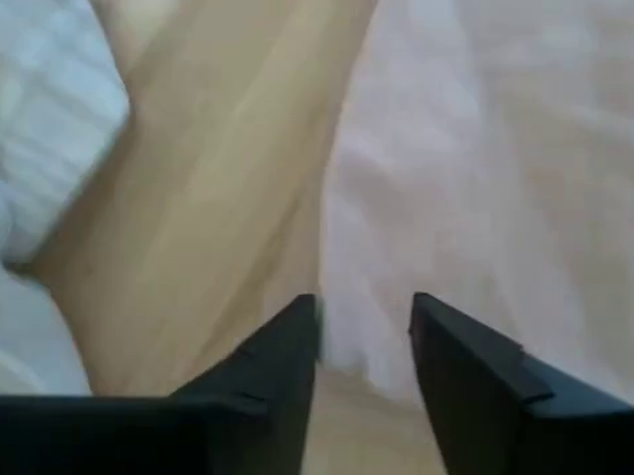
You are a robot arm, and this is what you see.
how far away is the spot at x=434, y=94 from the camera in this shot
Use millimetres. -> 151
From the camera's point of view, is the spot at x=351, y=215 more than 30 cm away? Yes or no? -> No.
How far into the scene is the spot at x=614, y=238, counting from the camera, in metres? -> 0.13
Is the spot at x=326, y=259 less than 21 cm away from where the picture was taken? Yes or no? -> Yes.
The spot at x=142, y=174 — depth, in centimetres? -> 18
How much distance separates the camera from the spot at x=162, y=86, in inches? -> 7
